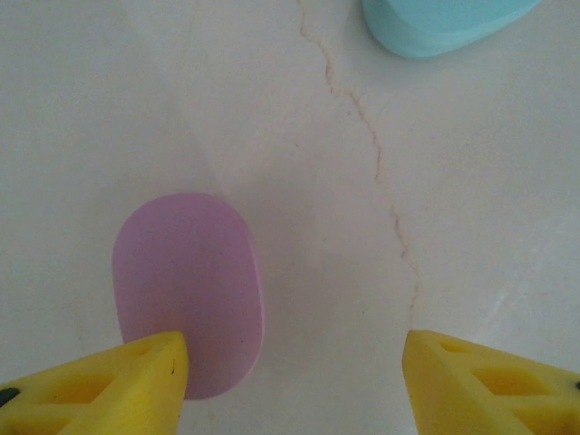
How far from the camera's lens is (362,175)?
123 millimetres

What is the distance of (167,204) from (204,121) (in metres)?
0.037

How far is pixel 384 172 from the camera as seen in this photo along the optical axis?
0.123 meters

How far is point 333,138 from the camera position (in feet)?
0.400

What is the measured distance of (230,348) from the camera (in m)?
0.100

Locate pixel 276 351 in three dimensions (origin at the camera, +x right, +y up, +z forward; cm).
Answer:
(-0.5, -4.7, 12.4)

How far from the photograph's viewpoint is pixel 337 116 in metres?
0.122

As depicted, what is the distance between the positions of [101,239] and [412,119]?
0.114m

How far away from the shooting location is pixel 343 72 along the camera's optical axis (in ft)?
0.397

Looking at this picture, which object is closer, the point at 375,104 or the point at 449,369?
the point at 449,369

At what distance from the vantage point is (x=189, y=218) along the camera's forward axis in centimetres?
9.7

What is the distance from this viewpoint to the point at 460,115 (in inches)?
4.87

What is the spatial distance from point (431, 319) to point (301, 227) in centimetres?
5.7

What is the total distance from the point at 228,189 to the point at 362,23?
0.239 feet

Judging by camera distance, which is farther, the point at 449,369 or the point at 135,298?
the point at 135,298

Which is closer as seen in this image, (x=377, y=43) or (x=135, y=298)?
(x=135, y=298)

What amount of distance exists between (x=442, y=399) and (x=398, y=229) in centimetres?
6.4

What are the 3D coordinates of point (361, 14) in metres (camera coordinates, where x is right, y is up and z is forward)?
(0.024, 0.069, 0.121)

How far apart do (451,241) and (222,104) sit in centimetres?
9.3

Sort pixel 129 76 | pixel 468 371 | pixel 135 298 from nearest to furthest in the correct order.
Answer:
pixel 468 371, pixel 135 298, pixel 129 76

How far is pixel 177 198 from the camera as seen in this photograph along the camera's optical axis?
97 mm

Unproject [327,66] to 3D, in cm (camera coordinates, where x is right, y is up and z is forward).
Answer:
(1.2, 5.1, 12.1)

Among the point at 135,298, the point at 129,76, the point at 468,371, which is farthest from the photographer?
the point at 129,76
